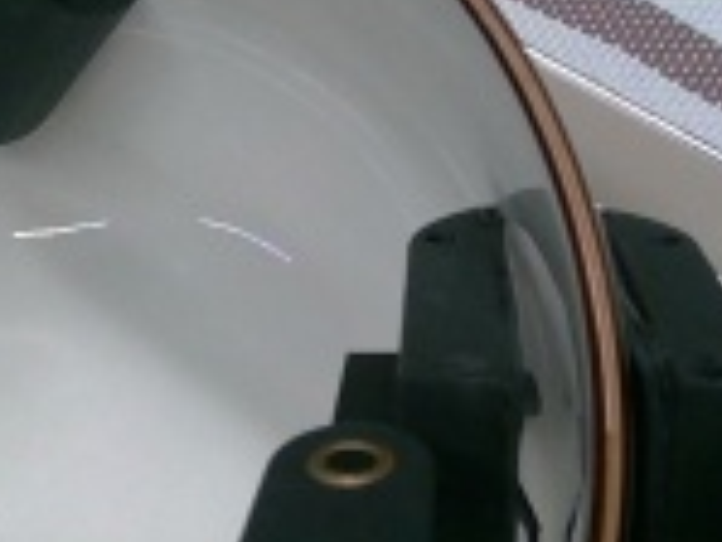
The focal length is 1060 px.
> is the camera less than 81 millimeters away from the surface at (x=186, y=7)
no
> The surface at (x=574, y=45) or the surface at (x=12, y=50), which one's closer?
the surface at (x=12, y=50)
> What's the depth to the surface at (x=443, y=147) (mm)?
around 103 millimeters
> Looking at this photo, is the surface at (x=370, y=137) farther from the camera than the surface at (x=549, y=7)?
no
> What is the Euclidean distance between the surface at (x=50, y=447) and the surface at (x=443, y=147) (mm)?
around 78 millimeters
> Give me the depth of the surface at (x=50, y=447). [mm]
around 150 millimeters
